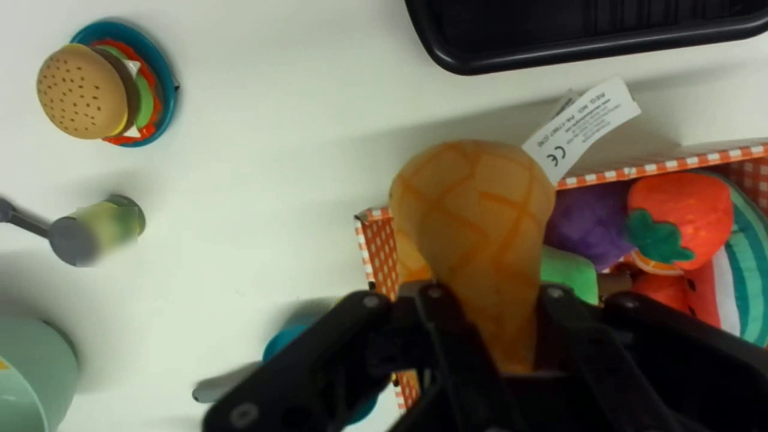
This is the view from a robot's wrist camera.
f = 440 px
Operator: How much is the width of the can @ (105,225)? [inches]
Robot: 1.7 in
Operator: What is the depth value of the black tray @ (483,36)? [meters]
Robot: 0.328 m
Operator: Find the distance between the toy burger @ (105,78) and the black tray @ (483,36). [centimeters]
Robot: 27.8 cm
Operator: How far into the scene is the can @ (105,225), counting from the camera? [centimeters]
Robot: 37.7 cm
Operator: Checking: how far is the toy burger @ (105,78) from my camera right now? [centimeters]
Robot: 31.8 cm
